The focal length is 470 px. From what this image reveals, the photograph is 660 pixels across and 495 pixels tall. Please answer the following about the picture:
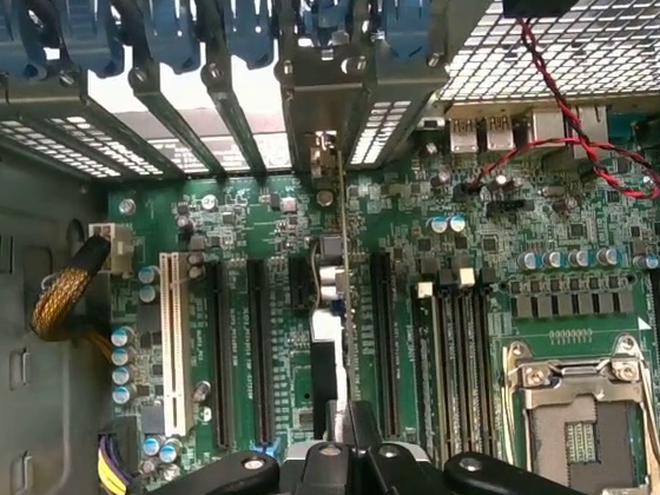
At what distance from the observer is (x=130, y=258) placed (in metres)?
0.226

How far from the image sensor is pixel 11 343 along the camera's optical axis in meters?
0.163

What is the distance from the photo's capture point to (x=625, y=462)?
23.4 cm

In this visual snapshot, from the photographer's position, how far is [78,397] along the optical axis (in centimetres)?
20.6

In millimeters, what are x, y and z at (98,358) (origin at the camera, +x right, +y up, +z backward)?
(-113, -54, -222)

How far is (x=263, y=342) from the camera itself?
23.2 centimetres

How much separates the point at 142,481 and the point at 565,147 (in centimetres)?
25.7

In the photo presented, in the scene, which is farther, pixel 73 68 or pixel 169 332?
pixel 169 332

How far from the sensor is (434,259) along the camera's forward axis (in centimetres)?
23.5

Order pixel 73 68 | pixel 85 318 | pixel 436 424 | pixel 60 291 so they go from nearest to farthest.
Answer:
pixel 73 68 < pixel 60 291 < pixel 85 318 < pixel 436 424

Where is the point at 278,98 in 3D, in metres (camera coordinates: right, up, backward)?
(-0.016, 0.046, -0.143)

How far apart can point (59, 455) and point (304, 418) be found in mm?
109

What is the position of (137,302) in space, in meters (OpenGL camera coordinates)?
(-0.097, -0.027, -0.229)

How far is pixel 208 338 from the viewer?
0.756 feet

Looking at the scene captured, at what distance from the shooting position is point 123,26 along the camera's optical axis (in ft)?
0.390

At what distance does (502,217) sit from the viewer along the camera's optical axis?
0.791 ft

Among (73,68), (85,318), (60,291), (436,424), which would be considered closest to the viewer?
(73,68)

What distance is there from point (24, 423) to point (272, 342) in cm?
10.8

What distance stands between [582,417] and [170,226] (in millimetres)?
228

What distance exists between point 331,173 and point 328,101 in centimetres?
7.1

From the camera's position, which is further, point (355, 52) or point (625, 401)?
point (625, 401)

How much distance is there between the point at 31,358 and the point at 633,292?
0.280 metres
